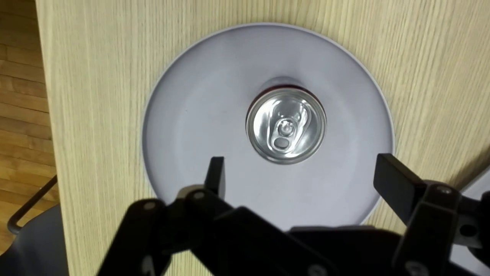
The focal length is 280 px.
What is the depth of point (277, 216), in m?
0.33
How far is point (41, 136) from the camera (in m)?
1.17
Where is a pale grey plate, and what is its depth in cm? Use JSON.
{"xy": [317, 192], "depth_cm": 31.5}
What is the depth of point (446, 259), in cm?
7.4
